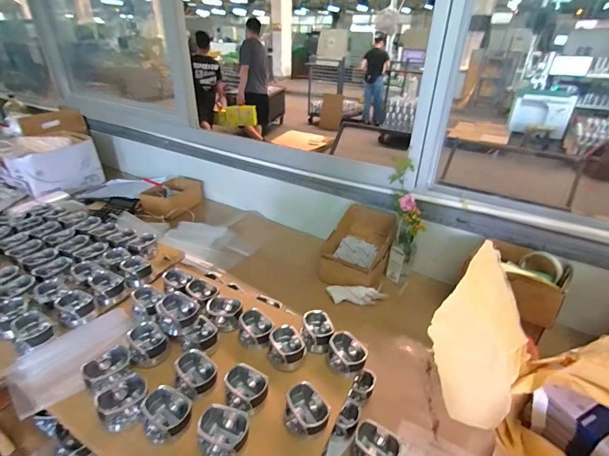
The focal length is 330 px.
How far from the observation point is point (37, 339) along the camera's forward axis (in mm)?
624

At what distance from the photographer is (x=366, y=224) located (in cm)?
102.9

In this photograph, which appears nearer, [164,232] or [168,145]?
[164,232]

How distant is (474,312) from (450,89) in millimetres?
550

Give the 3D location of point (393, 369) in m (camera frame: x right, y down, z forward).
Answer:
(0.190, 0.302, 0.713)

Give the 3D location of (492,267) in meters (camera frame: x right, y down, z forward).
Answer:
(0.285, 0.060, 0.503)

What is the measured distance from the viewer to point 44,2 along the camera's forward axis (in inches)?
60.34

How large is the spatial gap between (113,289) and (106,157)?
120.9cm

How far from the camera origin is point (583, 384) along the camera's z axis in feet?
1.44

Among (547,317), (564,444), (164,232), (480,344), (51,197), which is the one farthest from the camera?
(51,197)

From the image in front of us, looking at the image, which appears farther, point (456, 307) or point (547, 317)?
point (547, 317)

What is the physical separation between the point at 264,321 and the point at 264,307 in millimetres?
103

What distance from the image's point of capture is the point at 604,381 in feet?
1.52

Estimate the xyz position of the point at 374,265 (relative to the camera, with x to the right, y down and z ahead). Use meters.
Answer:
(0.186, 0.099, 0.881)

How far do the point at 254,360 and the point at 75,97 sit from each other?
1.72 metres

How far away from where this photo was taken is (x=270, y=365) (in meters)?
0.65

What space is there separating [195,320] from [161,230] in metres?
0.56

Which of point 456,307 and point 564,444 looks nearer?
point 456,307

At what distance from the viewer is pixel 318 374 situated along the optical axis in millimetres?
637

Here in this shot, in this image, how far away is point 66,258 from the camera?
0.83 m

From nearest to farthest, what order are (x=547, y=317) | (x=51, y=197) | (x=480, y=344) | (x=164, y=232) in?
(x=480, y=344) < (x=547, y=317) < (x=164, y=232) < (x=51, y=197)

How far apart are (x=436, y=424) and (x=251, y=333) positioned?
38.6 centimetres

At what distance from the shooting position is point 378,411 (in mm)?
636
